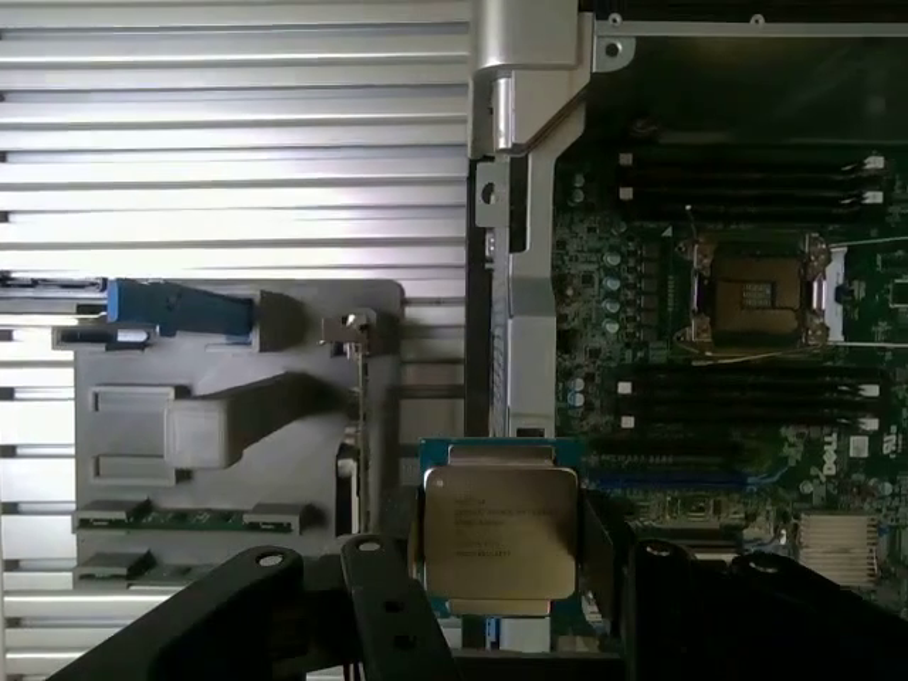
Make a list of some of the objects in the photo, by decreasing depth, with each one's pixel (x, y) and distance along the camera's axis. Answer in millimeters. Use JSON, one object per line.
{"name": "blue plastic part", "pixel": [600, 481], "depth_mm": 355}
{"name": "black memory slot", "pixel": [676, 413], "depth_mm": 350}
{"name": "black memory slot", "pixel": [705, 400], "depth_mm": 349}
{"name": "black memory slot", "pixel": [795, 385], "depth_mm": 349}
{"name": "green computer motherboard", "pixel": [732, 322], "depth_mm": 349}
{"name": "black memory slot", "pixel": [842, 373], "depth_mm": 348}
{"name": "CPU socket", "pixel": [748, 295], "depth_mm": 348}
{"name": "black memory slot", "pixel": [639, 210], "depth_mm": 345}
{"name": "black memory slot", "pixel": [779, 197], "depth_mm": 344}
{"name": "black memory slot", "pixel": [734, 161], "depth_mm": 344}
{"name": "black memory slot", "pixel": [641, 178], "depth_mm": 340}
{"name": "blue plastic part", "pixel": [170, 308], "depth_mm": 241}
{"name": "gray metal computer case", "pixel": [544, 73], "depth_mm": 199}

